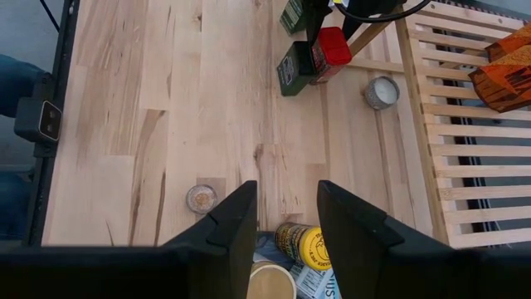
| fingertip distance (the yellow-capped jar) | 0.233 m. |
